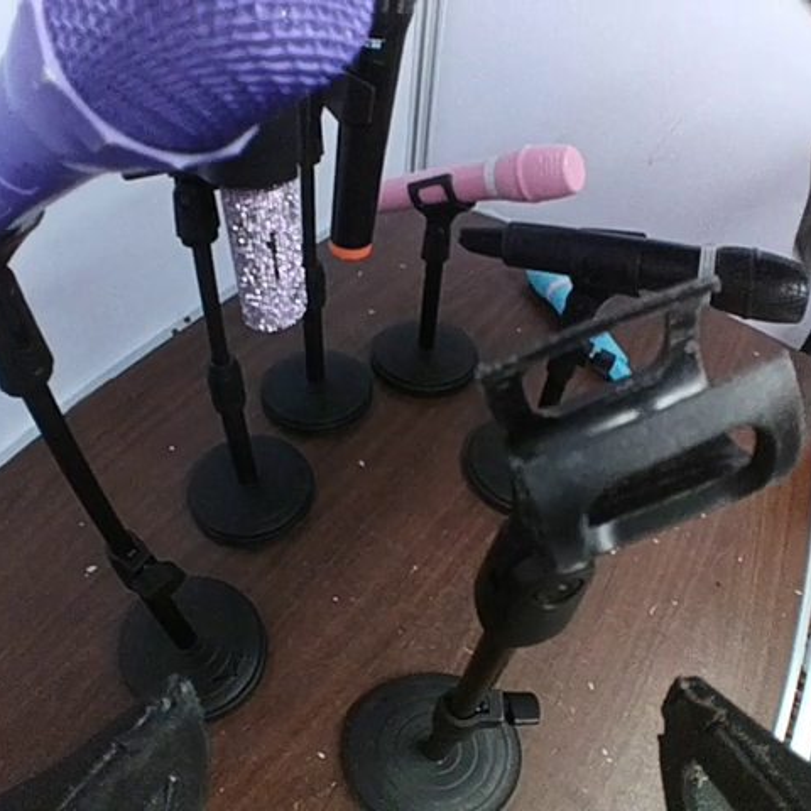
Operator: If the end effector travels 38 centimetres straight along where it's pointed, does it stop short of the black microphone @ (764, 286)?
a: Yes b: No
Robot: b
Operator: Estimate the left/right move needed to align the gripper with the black microphone @ (764, 286).
a: left by 19 centimetres b: right by 19 centimetres
Robot: b
Operator: How far is the black microphone @ (764, 286) displaced vertically from the end effector's aim, in the end effector frame?
a: down by 4 centimetres b: up by 4 centimetres
Robot: b
